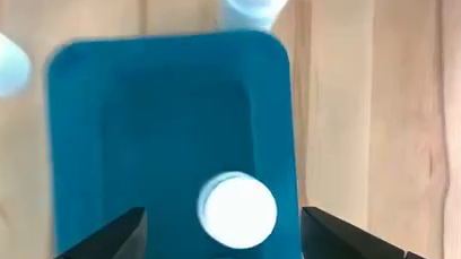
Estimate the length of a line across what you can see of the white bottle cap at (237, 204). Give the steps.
Physical size ≈ 3.7 cm
Edges: (237, 172), (237, 248)
Size in pixels = 248 − 172 = 76 px
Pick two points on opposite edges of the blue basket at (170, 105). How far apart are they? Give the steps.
Physical size ≈ 16.5 cm
Edges: (55, 214), (296, 198)
Size in pixels = √((296 − 55)² + (214 − 198)²) = 242 px
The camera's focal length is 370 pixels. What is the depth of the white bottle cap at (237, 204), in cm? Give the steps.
Depth = focal length × physical size ÷ size in pixels = 370 × 3.7 ÷ 76 = 18.0 cm
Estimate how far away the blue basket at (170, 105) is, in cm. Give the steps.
Depth = focal length × physical size ÷ size in pixels = 370 × 16.5 ÷ 242 = 25.2 cm
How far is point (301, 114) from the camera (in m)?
0.256
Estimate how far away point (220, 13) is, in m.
0.239
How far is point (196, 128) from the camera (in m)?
0.254
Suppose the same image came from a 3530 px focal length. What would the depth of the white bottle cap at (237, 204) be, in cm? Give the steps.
Depth = focal length × physical size ÷ size in pixels = 3530 × 3.7 ÷ 76 = 171.9 cm
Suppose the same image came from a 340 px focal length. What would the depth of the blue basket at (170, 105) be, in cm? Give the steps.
Depth = focal length × physical size ÷ size in pixels = 340 × 16.5 ÷ 242 = 23.2 cm
